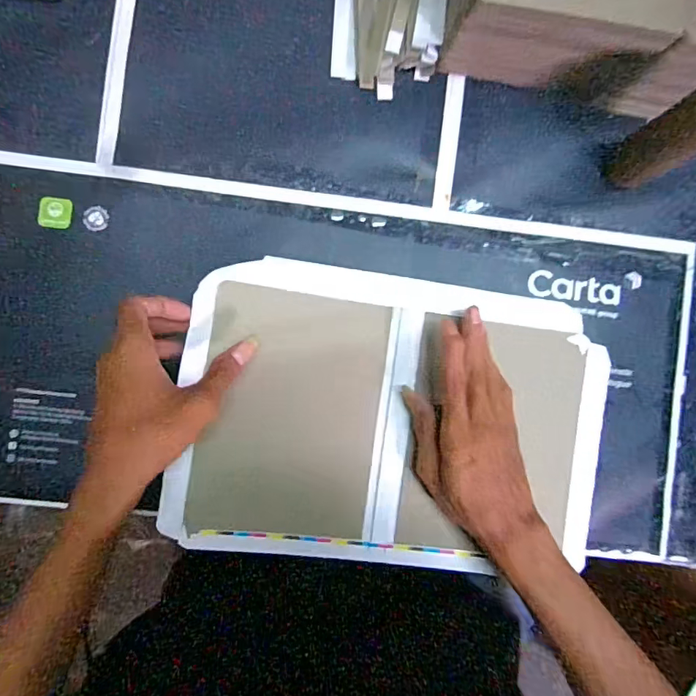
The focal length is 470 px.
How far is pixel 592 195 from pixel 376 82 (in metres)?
0.209

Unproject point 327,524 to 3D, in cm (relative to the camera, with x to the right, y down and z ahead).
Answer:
(-1.8, 14.9, 39.8)

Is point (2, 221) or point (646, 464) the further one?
point (646, 464)

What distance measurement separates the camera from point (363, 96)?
40.4 centimetres

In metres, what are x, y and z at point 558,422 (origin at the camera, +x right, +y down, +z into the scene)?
(0.184, 0.065, 0.412)

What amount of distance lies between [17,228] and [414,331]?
13.26 inches

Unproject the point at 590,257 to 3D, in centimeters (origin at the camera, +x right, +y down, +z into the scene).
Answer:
(21.5, -8.0, 41.9)

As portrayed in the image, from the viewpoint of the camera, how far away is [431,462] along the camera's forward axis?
37.8 centimetres

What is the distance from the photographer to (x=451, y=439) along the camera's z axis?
0.359 m

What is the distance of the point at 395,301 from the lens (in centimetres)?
40.7

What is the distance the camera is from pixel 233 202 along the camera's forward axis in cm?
39.2

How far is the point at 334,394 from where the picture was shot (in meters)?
0.405

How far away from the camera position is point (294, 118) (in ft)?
1.321

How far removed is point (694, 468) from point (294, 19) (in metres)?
0.526

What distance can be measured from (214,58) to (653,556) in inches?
22.58

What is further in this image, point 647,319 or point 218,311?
point 647,319

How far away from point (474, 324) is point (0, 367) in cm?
38.6

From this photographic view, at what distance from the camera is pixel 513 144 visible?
40.9 centimetres

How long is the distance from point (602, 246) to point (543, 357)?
115 mm

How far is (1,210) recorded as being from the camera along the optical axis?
15.12 inches
